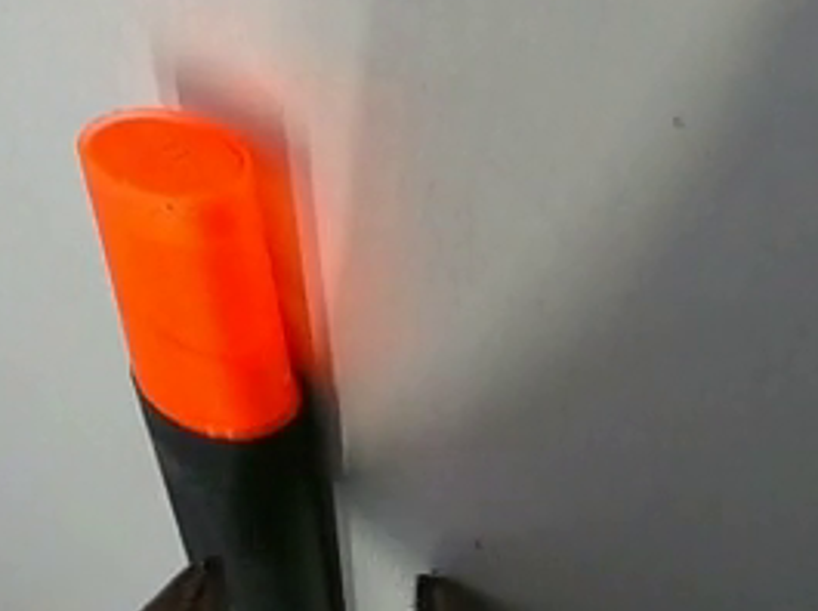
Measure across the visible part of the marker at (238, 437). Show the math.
True size ≈ 2.0 cm
Edges: (160, 457), (310, 419)
Apparent size = √((310 − 160)² + (457 − 419)²) = 155 px
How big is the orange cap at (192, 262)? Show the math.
True size ≈ 3.8 cm
Edges: (154, 113), (236, 436)
Apparent size = √((236 − 154)² + (436 − 113)²) = 333 px
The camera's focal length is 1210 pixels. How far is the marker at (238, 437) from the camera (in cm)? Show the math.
Distance from the camera = focal length × true size ÷ apparent size = 1210 × 2.0 ÷ 155 = 15.6 cm
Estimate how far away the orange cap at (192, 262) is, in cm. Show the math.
Distance from the camera = focal length × true size ÷ apparent size = 1210 × 3.8 ÷ 333 = 13.8 cm
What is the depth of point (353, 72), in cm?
11.9
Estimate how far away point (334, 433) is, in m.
0.157
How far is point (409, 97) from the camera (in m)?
0.115
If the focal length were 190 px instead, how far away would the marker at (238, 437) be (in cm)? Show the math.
Distance from the camera = focal length × true size ÷ apparent size = 190 × 2.0 ÷ 155 = 2.5 cm
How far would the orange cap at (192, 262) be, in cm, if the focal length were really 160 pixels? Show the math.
Distance from the camera = focal length × true size ÷ apparent size = 160 × 3.8 ÷ 333 = 1.8 cm
